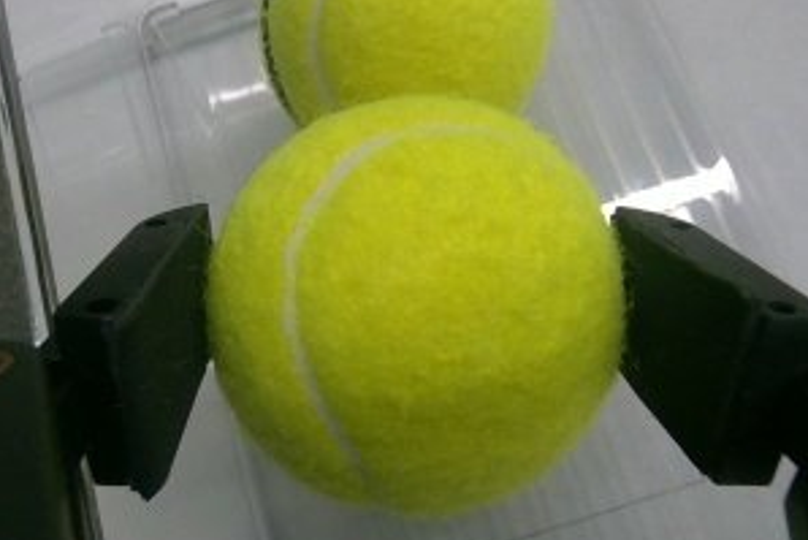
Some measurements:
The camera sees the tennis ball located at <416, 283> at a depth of 8 centimetres.
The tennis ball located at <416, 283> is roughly 7 centimetres across.
